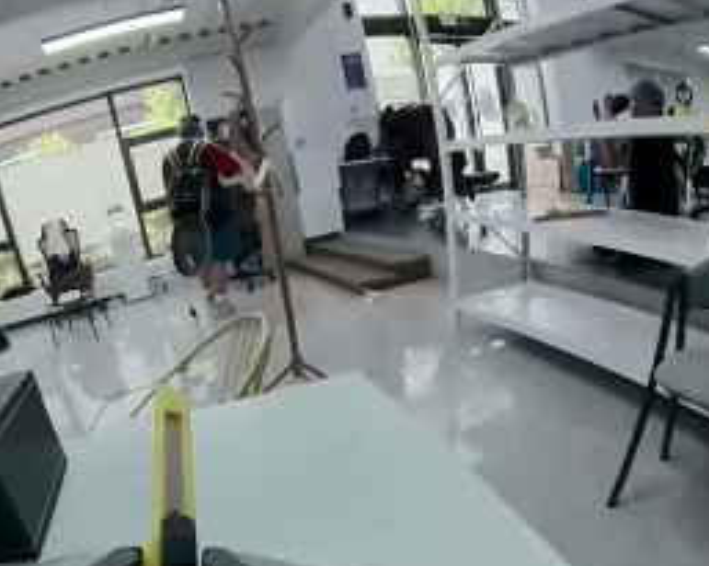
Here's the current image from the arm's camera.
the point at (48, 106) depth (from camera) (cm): 372.1
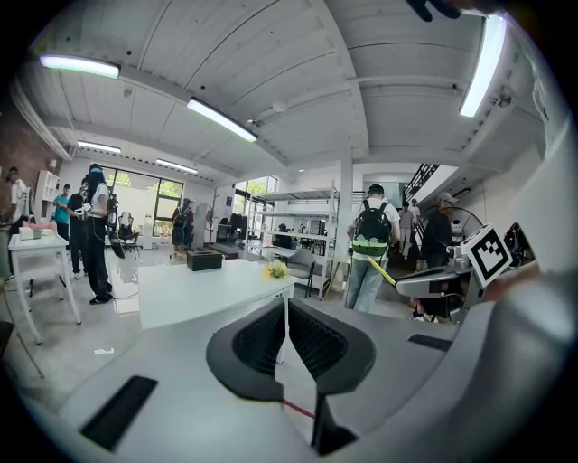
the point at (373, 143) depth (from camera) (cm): 212.4
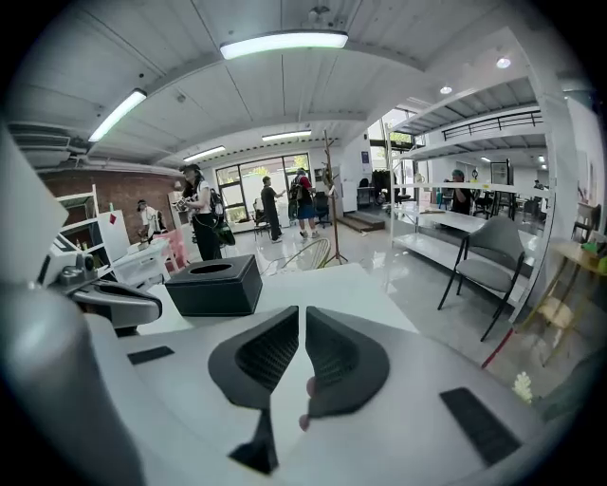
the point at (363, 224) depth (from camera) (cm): 344.1
